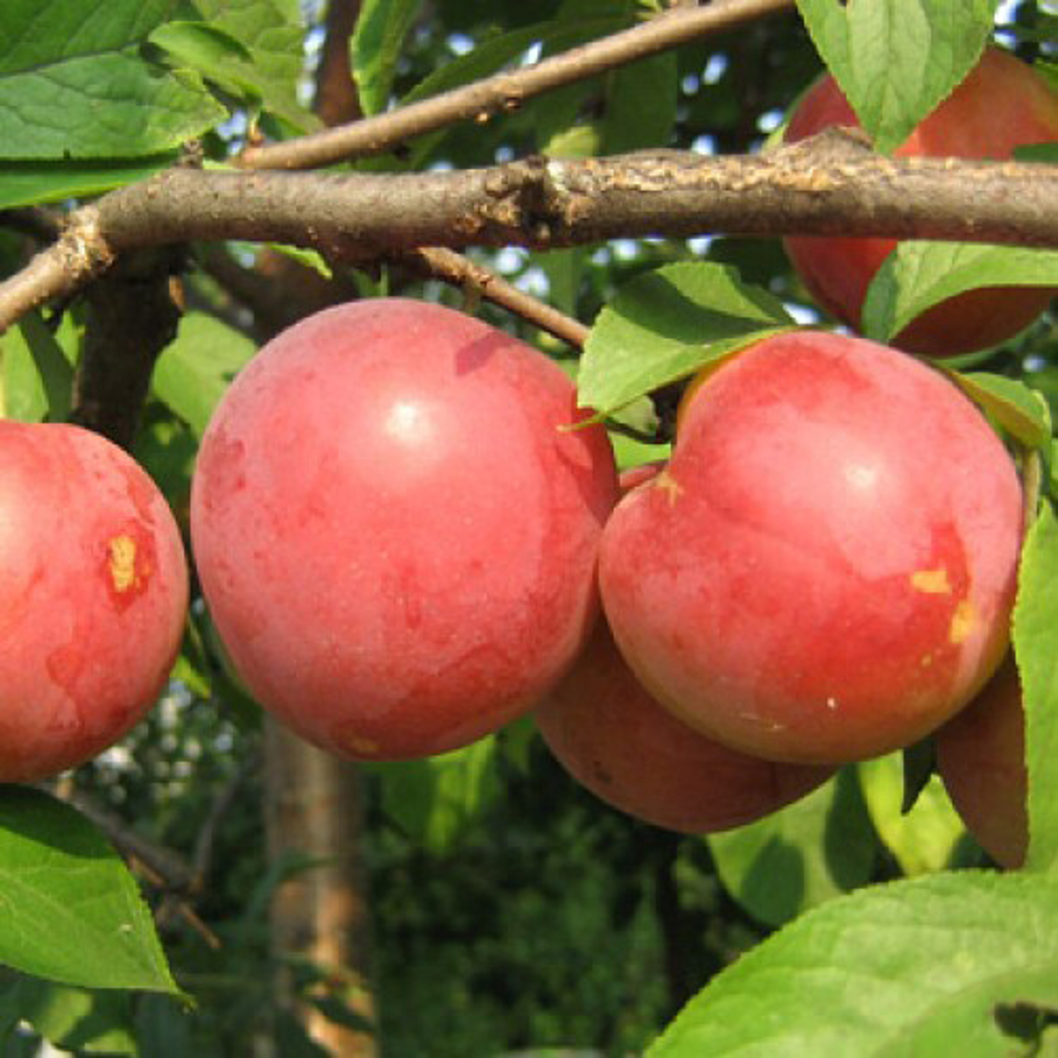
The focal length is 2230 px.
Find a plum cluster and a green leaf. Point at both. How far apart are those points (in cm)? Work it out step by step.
Plum cluster: pixel (591, 591), depth ≈ 22.0 cm
Green leaf: pixel (671, 331), depth ≈ 21.9 cm
Gap in the image plane ≈ 2.7 cm
Depth gap = 22.0 - 21.9 = 0.1 cm
Distance = sqrt(gap in the image plane^2 + depth gap^2) = sqrt(2.7^2 + 0.1^2) = 2.7 cm
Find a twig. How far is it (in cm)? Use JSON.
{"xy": [494, 290], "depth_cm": 23.3}
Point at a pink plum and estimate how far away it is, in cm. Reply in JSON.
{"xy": [398, 527], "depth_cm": 20.9}
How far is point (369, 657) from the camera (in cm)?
21.1
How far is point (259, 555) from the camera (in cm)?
21.3
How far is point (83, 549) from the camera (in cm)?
21.9
